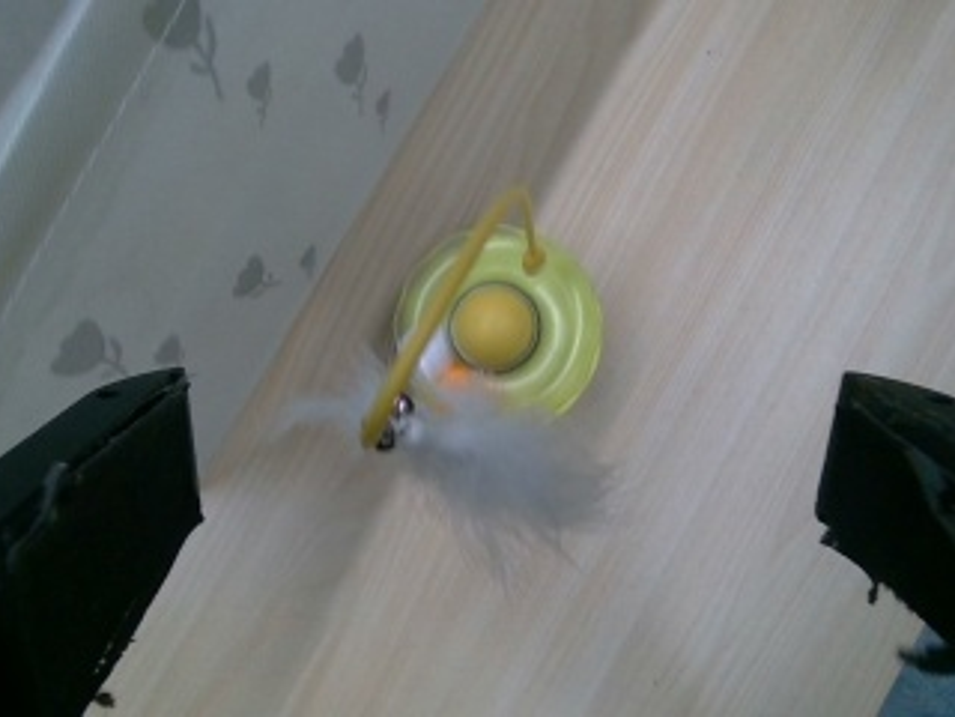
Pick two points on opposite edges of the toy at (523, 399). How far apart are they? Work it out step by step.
Physical span ≈ 12.5 cm
Opposite edges: (404, 298), (604, 468)
Span in pixels = √((604 − 404)² + (468 − 298)²) = 262 px
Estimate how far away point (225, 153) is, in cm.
20.6
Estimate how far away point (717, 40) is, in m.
0.32
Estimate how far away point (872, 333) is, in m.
0.30
